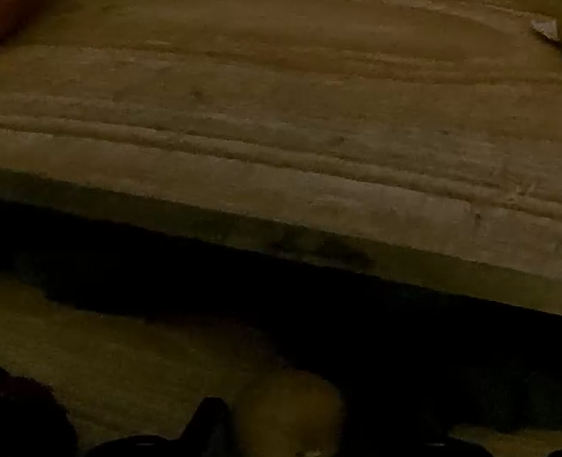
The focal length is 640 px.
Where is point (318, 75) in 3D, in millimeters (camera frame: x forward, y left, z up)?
(166, -10, 40)

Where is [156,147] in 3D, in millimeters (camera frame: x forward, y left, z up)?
(153, 30, 20)

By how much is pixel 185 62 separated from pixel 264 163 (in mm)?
49

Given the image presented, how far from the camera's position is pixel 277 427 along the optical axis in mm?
144

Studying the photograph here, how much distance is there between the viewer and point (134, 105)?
6.47 inches

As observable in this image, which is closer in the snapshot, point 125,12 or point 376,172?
point 376,172

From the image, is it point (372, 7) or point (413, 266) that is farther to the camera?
point (372, 7)

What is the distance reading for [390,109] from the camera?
0.155 metres

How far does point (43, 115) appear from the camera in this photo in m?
0.166

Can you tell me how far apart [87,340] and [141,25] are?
3.97 inches

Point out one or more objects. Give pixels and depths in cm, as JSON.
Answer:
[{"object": "small yellowish round fruit", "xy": [293, 423], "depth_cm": 14.4}, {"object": "shelf", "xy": [282, 148], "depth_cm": 14.9}]

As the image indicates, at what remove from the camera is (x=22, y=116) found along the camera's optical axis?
0.548ft

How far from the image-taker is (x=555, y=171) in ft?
0.451

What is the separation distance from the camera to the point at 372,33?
178mm

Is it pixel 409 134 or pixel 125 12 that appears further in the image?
pixel 125 12

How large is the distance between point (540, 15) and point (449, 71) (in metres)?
0.046

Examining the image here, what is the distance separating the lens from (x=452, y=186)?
0.137 metres

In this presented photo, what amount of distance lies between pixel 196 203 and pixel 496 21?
10.8 centimetres
